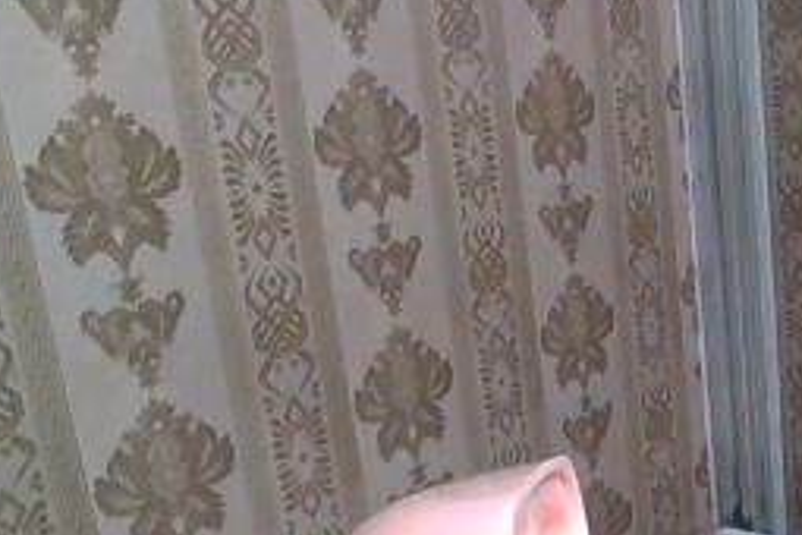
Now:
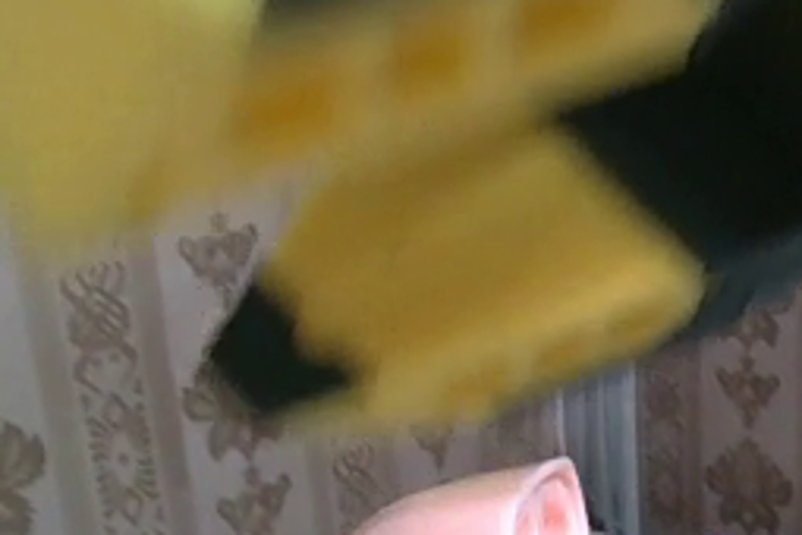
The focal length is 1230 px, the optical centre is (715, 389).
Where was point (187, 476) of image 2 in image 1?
[359, 474]
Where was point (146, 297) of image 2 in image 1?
[321, 306]
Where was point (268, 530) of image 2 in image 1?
hidden
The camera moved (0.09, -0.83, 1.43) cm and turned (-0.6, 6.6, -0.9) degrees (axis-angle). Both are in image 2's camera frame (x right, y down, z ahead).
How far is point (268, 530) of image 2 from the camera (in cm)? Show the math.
Match in image 1: hidden, so can't triangulate
Estimated depth ~ 65.7 cm
